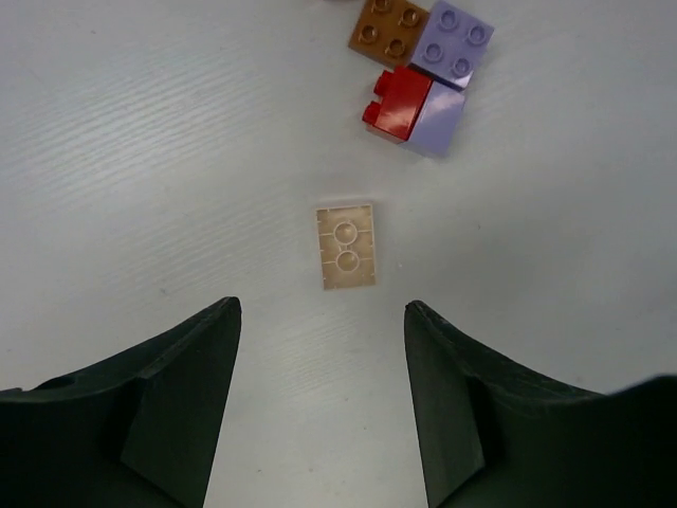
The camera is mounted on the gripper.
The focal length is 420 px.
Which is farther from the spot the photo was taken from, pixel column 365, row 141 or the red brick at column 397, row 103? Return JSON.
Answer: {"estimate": "pixel column 365, row 141"}
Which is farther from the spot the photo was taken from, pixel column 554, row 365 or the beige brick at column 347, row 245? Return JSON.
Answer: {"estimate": "pixel column 554, row 365"}
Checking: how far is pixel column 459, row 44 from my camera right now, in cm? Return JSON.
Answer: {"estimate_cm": 20.2}
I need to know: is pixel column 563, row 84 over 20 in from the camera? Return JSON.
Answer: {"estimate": false}
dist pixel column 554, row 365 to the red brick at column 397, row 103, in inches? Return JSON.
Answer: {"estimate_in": 8.0}
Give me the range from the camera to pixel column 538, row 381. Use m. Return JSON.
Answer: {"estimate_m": 0.077}
